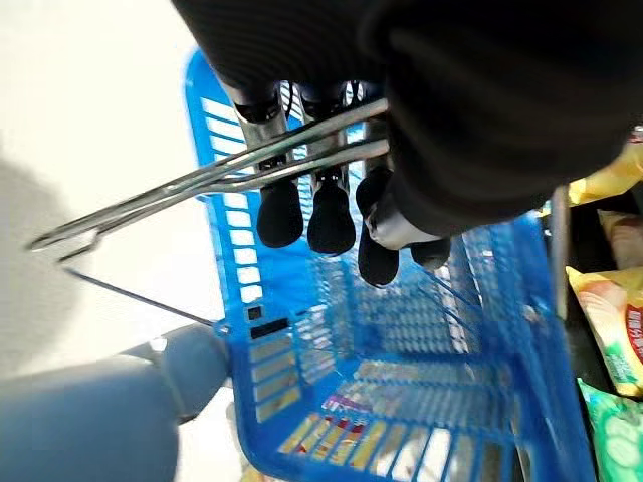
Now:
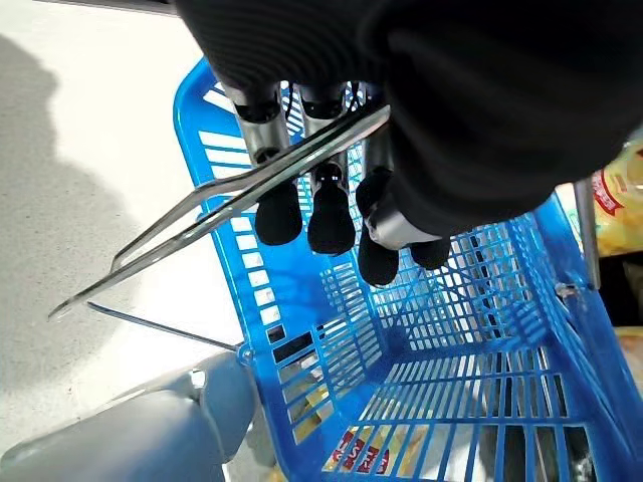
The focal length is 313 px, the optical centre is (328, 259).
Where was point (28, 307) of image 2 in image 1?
[15, 300]
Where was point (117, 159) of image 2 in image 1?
[82, 145]
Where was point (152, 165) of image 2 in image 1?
[119, 149]
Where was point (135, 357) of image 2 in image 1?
[125, 340]
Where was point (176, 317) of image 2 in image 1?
[161, 299]
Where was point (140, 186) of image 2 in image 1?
[109, 171]
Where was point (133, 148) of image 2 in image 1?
[97, 132]
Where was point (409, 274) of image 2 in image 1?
hidden
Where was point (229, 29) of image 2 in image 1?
on the gripper
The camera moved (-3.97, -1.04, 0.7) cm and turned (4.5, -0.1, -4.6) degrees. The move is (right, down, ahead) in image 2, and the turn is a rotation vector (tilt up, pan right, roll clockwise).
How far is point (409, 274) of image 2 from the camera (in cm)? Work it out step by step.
Same point in image 1: hidden, so can't triangulate
Depth by eye ≈ 42.8 cm
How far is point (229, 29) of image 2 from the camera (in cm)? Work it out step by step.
Same point in image 1: it moves with the camera, so can't triangulate
Depth by eye ≈ 6.3 cm
